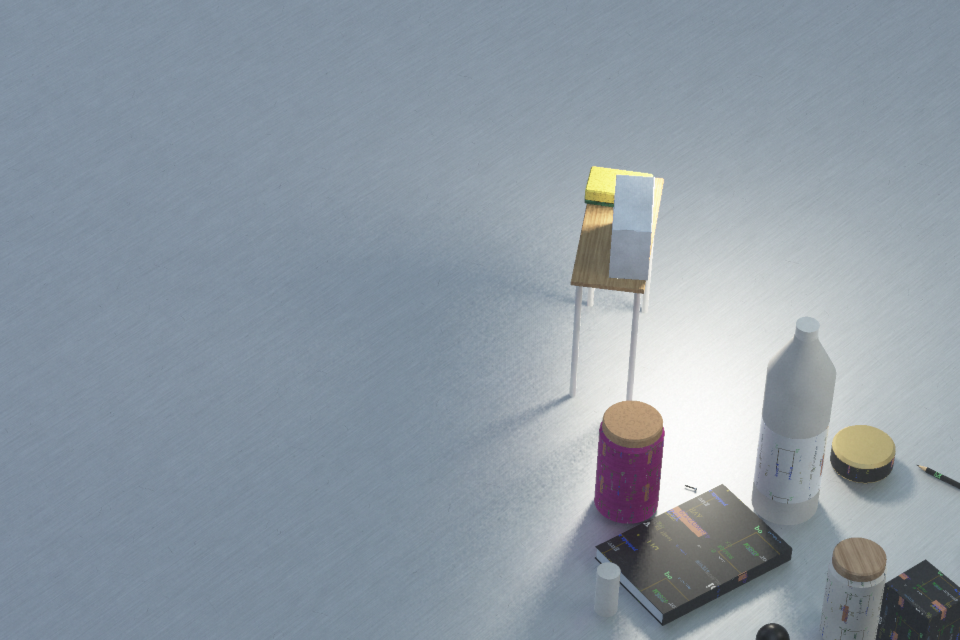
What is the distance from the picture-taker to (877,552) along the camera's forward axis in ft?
11.79

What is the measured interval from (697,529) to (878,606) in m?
0.28

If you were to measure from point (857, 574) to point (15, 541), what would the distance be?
108.0 cm

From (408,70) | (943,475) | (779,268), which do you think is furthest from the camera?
(408,70)

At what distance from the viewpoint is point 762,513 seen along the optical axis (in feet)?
12.57

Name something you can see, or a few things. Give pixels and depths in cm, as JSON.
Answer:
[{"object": "jar", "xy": [853, 590], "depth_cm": 358.0}, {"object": "can", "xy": [862, 454], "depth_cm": 388.0}]

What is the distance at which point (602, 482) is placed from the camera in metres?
3.79

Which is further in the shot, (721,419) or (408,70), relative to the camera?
(408,70)

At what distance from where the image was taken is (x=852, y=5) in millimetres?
4731

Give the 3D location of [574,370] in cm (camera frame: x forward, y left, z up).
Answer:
(397.1, -12.9, -6.9)

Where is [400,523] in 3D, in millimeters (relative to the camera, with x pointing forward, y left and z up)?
(3809, 104, -266)

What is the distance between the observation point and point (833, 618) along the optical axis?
3627 millimetres

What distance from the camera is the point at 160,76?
4.54 m

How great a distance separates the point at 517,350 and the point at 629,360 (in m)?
0.20

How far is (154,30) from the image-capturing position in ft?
15.19

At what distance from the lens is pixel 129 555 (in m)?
3.75

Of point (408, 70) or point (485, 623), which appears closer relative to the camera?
point (485, 623)

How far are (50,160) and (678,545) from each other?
1.21 metres
